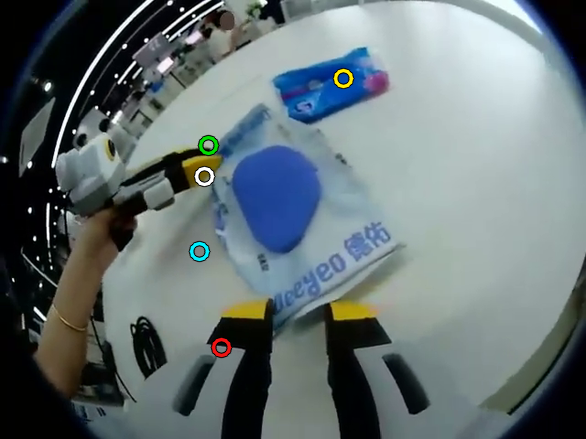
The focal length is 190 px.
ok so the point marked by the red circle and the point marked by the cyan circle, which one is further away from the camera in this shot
point marked by the cyan circle
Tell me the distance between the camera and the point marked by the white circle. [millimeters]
198
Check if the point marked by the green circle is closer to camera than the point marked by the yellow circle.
Nope
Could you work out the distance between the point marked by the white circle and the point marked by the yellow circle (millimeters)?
196
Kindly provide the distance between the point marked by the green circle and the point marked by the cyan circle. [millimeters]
176
